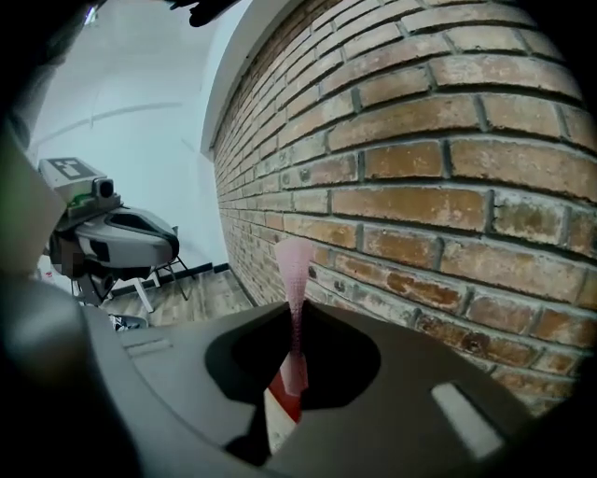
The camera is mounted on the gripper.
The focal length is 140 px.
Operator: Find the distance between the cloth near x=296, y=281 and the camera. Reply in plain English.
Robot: Roughly 0.10 m from the viewpoint.
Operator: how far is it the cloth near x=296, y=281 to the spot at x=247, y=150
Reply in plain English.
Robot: About 0.63 m apart.
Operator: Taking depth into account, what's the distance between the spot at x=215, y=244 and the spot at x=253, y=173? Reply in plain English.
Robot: I'd say 1.37 m.
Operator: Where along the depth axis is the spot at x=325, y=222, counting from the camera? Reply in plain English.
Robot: 0.29 m.
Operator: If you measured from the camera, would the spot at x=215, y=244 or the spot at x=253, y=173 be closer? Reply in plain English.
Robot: Pretty sure it's the spot at x=253, y=173.
